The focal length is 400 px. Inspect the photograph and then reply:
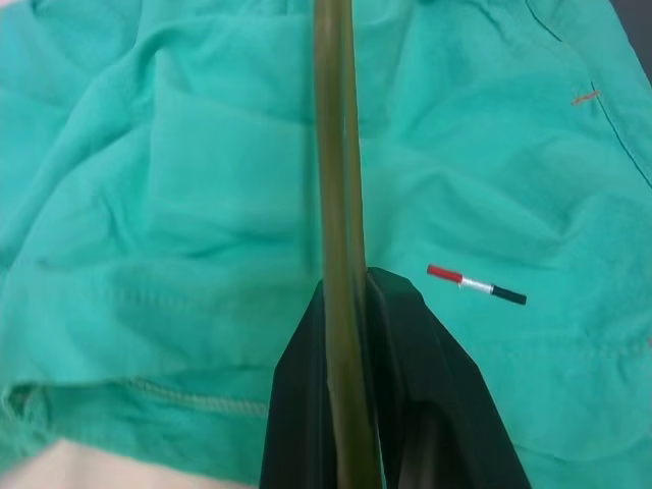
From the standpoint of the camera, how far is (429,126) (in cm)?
16.1

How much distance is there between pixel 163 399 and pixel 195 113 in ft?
0.337

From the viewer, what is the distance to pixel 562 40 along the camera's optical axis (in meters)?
0.173

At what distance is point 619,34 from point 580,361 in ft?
0.463

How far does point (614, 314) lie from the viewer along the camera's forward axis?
130 millimetres

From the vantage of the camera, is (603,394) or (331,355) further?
(603,394)

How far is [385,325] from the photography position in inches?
2.80

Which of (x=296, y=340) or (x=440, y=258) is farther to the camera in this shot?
(x=440, y=258)

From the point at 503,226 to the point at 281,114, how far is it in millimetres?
87

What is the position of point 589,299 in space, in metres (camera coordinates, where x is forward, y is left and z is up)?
(0.134, -0.087, -0.017)

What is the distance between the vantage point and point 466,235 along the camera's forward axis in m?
0.137

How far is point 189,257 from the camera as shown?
134 mm

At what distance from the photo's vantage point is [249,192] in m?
0.135

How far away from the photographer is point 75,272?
0.404ft

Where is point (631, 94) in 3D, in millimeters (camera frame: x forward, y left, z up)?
(155, -118, 60)

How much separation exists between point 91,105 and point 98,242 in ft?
0.227

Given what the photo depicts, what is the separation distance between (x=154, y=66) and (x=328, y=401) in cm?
16.1

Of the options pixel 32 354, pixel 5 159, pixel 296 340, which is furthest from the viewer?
pixel 5 159

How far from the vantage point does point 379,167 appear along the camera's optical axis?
14.9 centimetres

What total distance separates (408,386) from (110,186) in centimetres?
12.9

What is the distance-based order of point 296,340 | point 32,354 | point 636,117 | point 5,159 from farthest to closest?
point 5,159
point 636,117
point 32,354
point 296,340

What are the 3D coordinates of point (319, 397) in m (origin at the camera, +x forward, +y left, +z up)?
(0.062, 0.001, -0.023)
